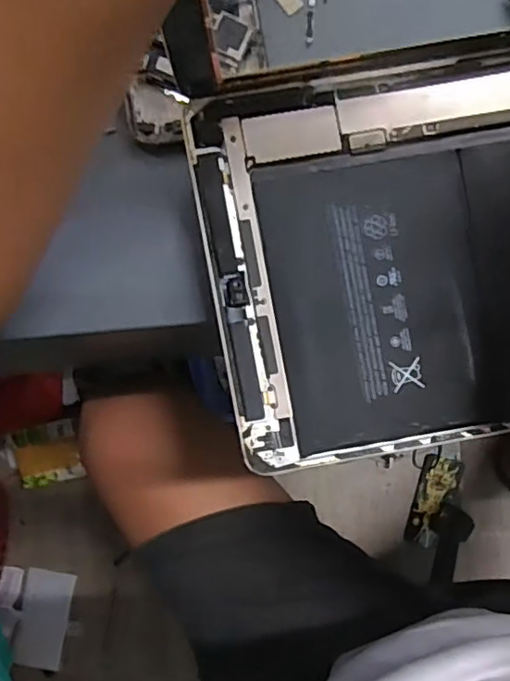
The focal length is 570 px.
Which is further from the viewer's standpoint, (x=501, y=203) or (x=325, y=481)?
(x=325, y=481)

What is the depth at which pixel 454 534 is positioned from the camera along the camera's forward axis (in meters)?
0.853

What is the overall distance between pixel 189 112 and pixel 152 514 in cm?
32.1

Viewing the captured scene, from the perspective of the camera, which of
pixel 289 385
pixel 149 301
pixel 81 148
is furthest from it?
pixel 149 301

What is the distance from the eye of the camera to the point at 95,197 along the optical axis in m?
0.287

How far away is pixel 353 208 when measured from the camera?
266 mm

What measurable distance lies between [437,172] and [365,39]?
0.083m

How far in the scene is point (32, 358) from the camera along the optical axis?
883 millimetres

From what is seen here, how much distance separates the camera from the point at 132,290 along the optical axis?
0.285 metres

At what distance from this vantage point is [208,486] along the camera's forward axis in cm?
49.5

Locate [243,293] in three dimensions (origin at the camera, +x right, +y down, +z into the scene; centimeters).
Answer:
(-0.4, -1.9, 26.2)

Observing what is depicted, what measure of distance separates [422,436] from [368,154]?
12.8 cm

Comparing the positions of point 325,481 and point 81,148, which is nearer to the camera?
point 81,148

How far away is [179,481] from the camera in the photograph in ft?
1.600

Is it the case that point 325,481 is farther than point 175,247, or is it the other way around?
point 325,481

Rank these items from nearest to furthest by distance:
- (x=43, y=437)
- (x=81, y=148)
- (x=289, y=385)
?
(x=81, y=148) < (x=289, y=385) < (x=43, y=437)

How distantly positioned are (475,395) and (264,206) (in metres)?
0.127

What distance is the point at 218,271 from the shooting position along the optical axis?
0.262 meters

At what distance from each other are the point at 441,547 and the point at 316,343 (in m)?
0.752

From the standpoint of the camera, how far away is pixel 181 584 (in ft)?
1.524

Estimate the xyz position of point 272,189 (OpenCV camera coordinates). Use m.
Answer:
(0.009, -0.065, 0.271)

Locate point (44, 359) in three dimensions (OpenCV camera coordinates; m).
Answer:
(-0.310, 0.035, 0.894)

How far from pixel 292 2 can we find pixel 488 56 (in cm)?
9.8
